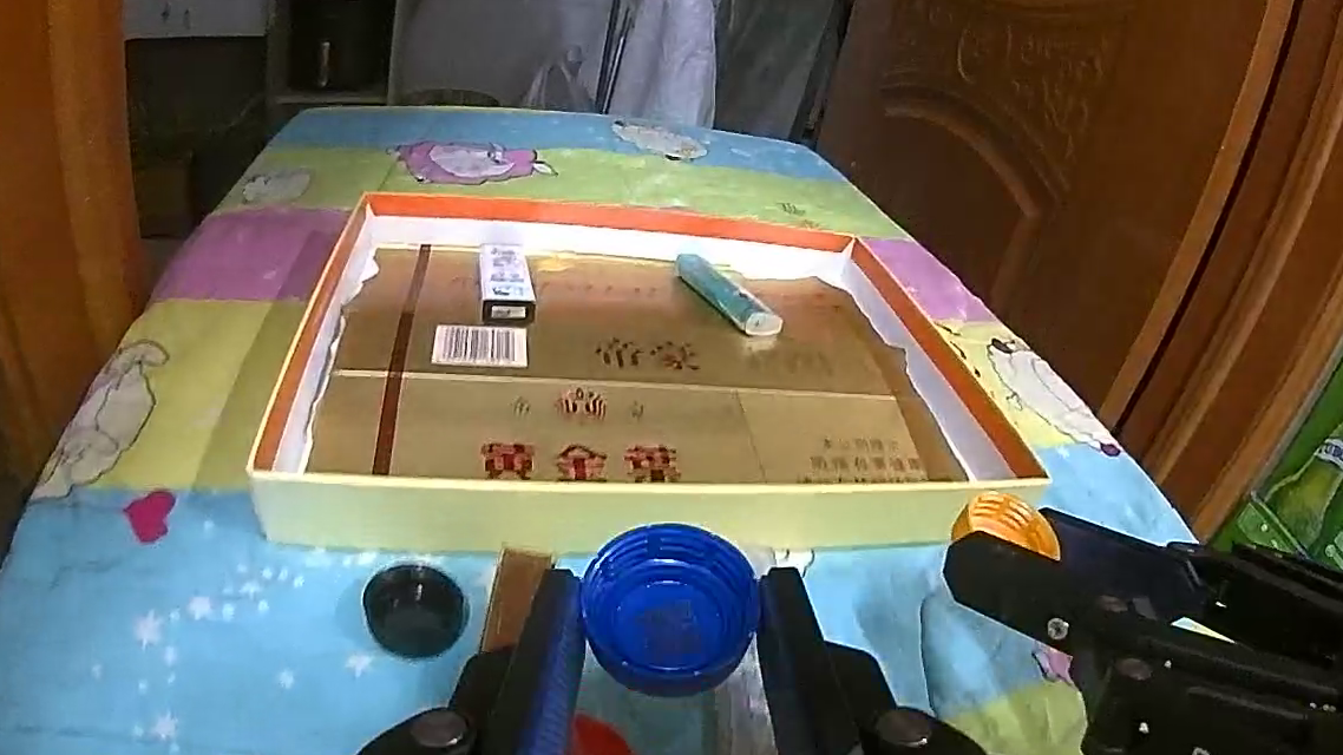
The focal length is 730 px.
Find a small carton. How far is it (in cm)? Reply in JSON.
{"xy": [506, 283], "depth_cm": 34.0}
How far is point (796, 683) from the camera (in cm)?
8.9
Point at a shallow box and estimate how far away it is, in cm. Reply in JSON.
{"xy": [636, 505], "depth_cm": 22.7}
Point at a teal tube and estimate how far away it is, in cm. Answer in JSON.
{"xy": [727, 293], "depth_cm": 37.8}
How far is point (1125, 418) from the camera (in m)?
0.678
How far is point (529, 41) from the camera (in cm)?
200.3
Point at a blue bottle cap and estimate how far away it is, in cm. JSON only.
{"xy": [672, 623], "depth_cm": 11.8}
